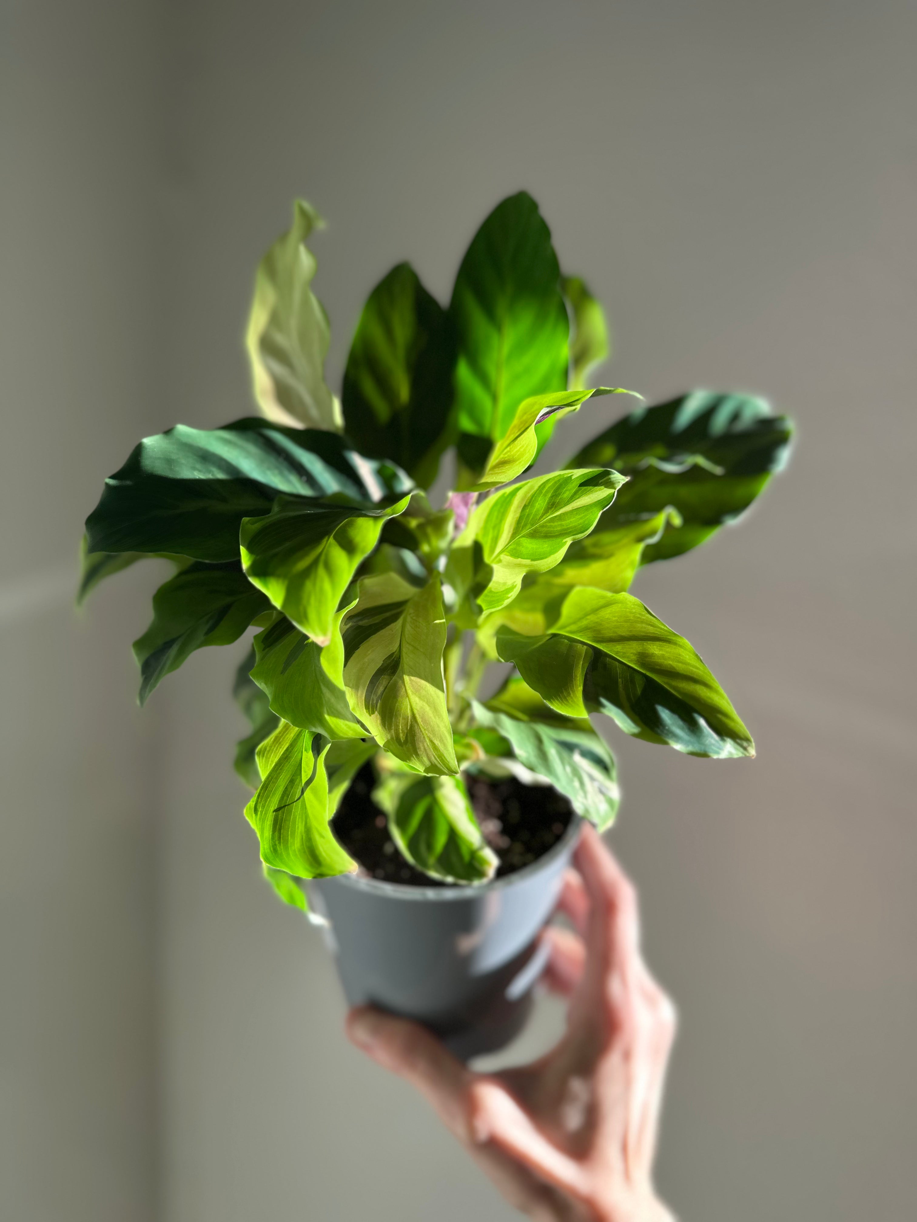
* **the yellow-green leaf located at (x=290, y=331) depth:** 54.2 cm
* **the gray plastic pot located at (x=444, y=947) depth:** 60.9 cm
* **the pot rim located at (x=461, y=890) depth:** 58.0 cm
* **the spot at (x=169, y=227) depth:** 77.8 cm
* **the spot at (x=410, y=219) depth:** 78.6 cm
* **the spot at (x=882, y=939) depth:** 78.3 cm
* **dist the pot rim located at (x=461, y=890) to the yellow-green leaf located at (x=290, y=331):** 26.4 cm
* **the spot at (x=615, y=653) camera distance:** 47.8 cm
